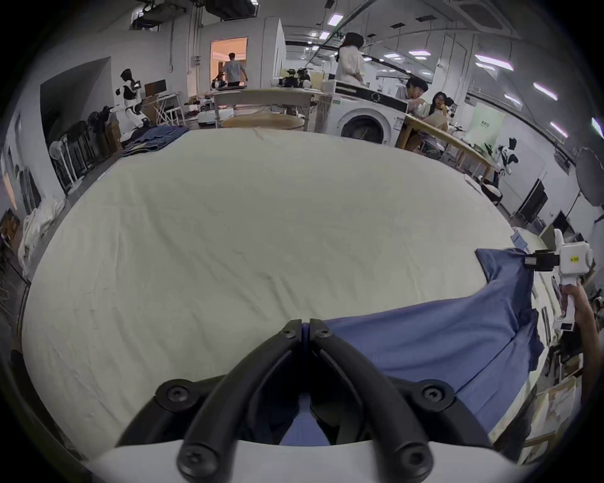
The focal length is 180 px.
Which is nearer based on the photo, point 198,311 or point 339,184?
point 198,311

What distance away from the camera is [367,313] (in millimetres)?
210

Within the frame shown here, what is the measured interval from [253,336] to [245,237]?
14.5cm

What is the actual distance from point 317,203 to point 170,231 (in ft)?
0.90

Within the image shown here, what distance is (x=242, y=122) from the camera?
1259mm

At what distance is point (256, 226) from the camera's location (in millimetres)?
282

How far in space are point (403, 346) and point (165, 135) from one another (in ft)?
3.11

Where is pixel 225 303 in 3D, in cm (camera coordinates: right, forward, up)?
(-9.2, 19.5, -7.5)

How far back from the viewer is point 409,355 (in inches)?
5.57

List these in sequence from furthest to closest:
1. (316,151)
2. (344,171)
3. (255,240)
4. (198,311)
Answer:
(316,151)
(344,171)
(255,240)
(198,311)

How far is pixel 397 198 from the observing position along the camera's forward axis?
408 mm

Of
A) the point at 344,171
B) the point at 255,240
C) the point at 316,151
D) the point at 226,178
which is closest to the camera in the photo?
the point at 255,240

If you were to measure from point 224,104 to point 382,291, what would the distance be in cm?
151.7

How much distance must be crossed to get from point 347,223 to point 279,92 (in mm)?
1180

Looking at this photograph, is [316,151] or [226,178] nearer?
[226,178]

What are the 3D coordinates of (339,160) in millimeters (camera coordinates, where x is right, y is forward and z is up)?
(115, 513, 255)

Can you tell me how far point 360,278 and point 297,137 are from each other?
61.6 centimetres

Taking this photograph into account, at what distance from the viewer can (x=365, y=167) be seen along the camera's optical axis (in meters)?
0.51

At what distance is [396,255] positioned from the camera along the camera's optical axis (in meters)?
0.28

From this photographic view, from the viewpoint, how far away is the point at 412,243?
0.31m

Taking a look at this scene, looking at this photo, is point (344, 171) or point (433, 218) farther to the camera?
point (344, 171)

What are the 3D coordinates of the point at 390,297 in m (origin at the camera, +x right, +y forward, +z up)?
(0.126, 0.228, -0.079)

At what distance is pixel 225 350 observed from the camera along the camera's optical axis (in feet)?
0.53
